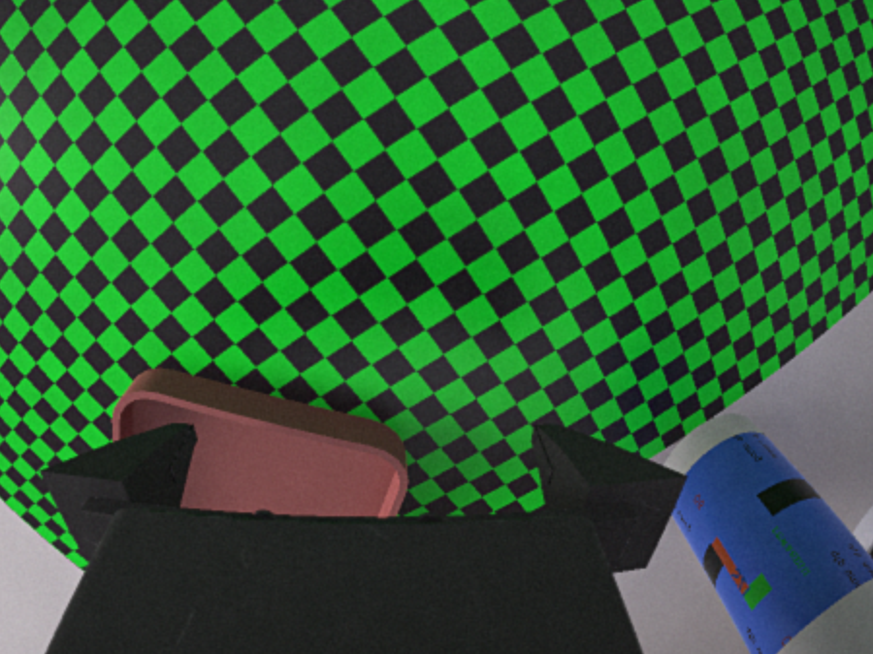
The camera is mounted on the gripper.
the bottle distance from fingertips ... 6.3 inches
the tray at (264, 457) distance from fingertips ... 2.3 inches
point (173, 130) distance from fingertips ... 4.3 inches
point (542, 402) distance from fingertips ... 2.9 inches
